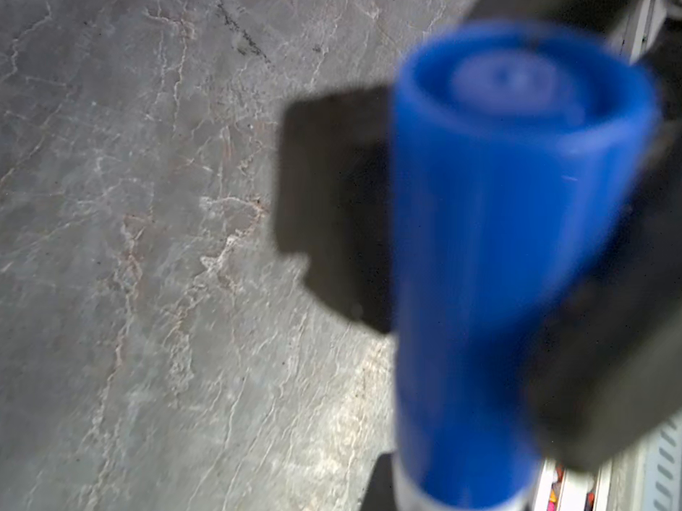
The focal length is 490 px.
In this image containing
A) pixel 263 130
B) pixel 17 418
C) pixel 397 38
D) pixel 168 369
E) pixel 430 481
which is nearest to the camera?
pixel 430 481

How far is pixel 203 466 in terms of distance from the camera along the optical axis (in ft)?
0.69

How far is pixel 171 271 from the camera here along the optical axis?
22.0 cm

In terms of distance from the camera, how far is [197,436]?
0.21m

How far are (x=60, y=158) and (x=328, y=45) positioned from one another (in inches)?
5.57

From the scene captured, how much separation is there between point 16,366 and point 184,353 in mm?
52

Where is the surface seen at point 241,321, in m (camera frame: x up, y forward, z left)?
(-0.026, 0.227, 0.040)

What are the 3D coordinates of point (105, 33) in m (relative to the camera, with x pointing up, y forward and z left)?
(0.092, 0.227, 0.100)

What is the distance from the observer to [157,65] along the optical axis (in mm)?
234

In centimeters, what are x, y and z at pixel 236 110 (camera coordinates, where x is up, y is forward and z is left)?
(6.7, 24.5, 4.8)

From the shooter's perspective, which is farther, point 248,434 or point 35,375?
point 248,434

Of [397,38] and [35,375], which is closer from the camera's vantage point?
[35,375]

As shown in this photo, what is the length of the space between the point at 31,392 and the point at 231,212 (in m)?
0.09

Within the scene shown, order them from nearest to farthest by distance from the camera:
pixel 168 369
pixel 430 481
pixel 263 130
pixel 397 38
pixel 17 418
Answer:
pixel 430 481
pixel 17 418
pixel 168 369
pixel 263 130
pixel 397 38

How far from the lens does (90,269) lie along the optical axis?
20.8cm

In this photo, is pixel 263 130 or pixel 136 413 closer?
pixel 136 413

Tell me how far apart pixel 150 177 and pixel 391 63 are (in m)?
0.15

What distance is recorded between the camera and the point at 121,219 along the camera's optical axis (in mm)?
216

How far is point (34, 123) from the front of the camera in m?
0.21

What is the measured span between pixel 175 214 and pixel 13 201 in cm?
5.3

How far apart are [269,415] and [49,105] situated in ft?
0.48

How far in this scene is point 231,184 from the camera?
23.7 cm

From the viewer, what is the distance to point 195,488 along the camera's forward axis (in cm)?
20.8
